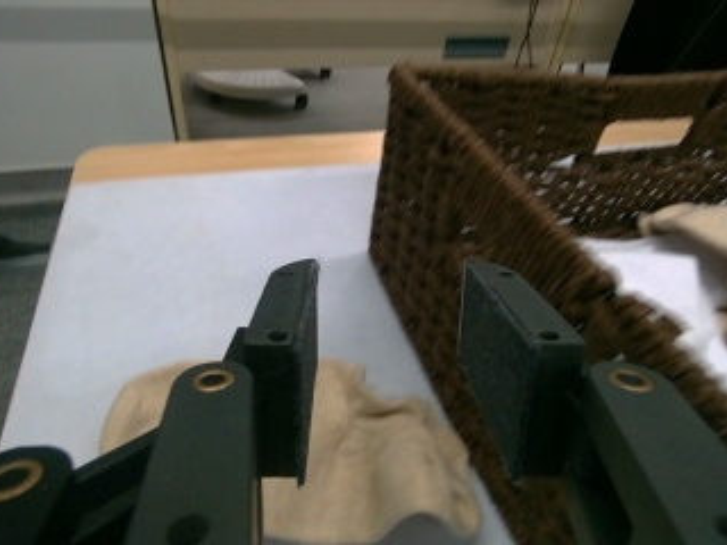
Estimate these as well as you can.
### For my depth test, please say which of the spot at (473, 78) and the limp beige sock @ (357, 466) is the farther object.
The spot at (473, 78).

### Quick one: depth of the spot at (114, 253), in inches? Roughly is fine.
12 in.

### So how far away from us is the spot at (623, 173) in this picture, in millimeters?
347 mm.

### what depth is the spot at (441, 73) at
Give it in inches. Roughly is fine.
10 in.

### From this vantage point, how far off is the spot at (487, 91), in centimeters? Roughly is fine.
28 cm.

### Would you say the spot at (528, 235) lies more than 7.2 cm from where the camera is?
Yes.

